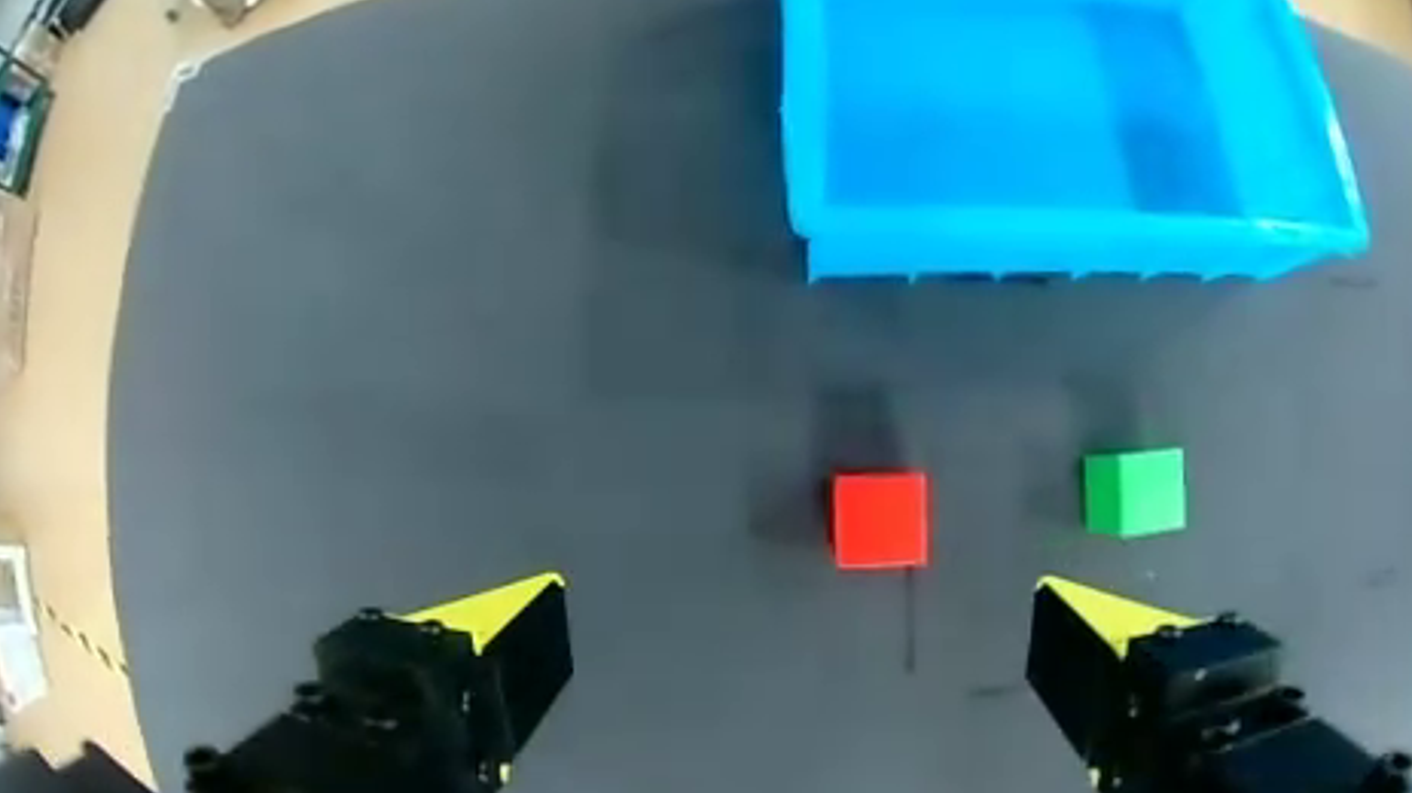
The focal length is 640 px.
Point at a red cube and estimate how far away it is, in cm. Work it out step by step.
Position in the image: (879, 507)
Endpoints: (834, 521), (928, 521)
Apparent span = 928 - 834 = 94 px
Real span: about 3.1 cm
Distance = focal length * real span / apparent span = 640 * 3.1 / 94 = 21.1 cm
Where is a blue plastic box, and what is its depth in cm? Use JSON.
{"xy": [1050, 71], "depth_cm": 25.6}
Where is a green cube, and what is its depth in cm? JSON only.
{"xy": [1139, 489], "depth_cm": 20.0}
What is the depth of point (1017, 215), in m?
0.17
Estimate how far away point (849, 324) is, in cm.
23.9
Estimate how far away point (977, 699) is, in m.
0.21
